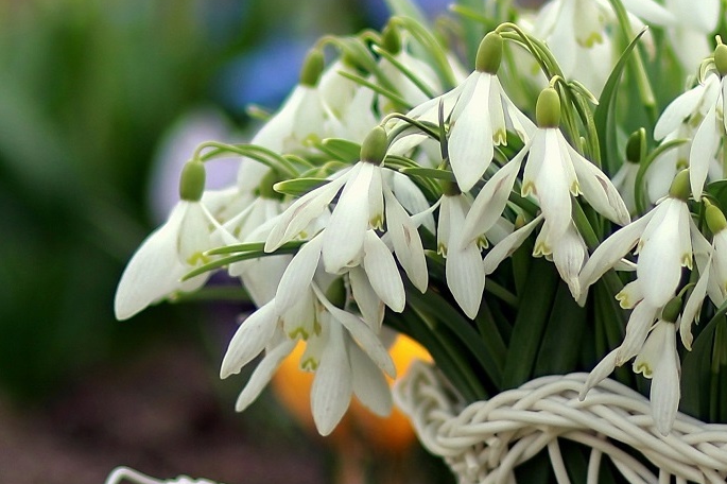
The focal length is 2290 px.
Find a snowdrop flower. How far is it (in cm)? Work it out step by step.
Position in the image: (550, 194)
Edge pixels: (539, 257), (557, 93)
Apparent span = √((557 - 539)² + (257 - 93)²) = 165 px
Actual span ≈ 3.0 cm
Depth = focal length · actual span / apparent span = 2290 · 3.0 / 165 = 41.6 cm
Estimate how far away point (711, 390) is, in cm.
44.8
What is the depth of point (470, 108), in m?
0.42
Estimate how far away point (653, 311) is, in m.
0.42
